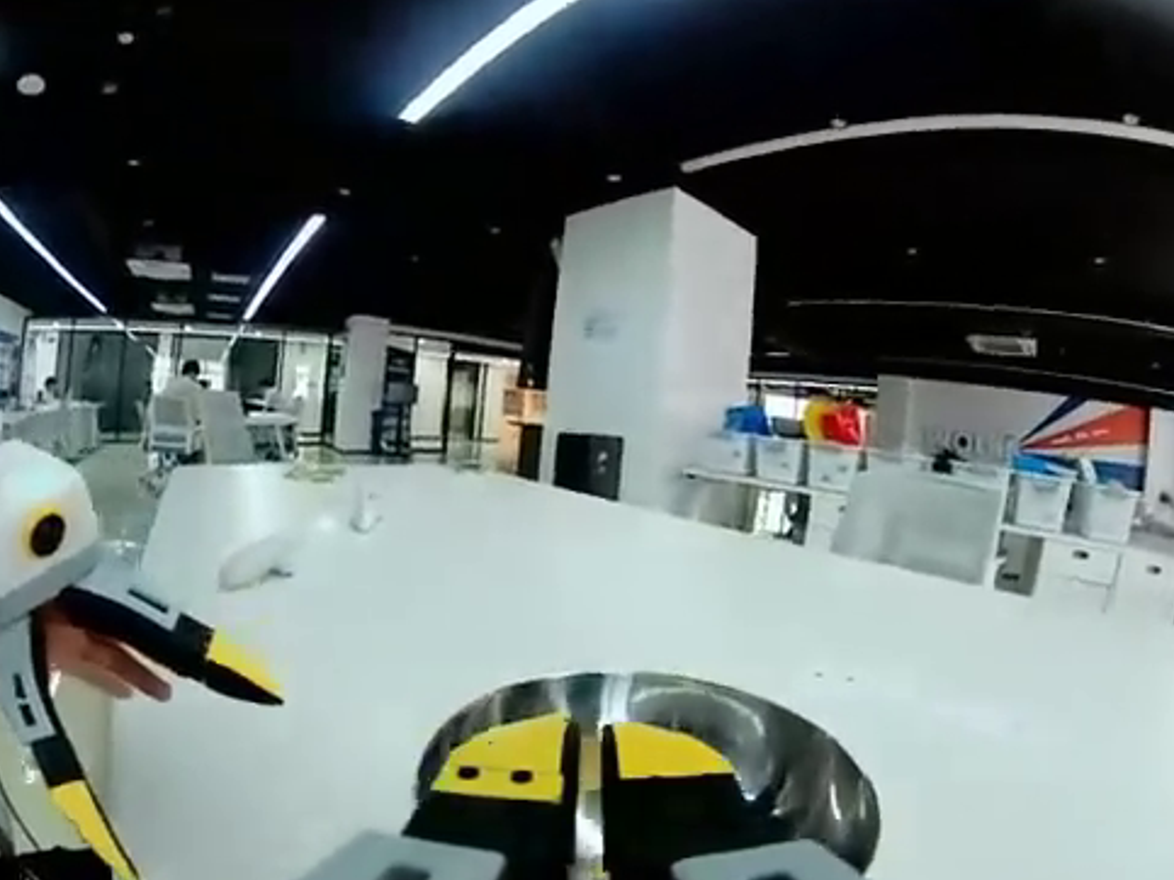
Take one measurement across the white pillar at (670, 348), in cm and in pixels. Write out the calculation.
True span ≈ 140.0 cm
Opposite edges: (553, 339), (750, 355)
Apparent span = √((750 − 553)² + (355 − 339)²) = 198 px
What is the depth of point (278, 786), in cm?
23.5
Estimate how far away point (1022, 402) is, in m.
5.55
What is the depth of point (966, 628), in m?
0.59
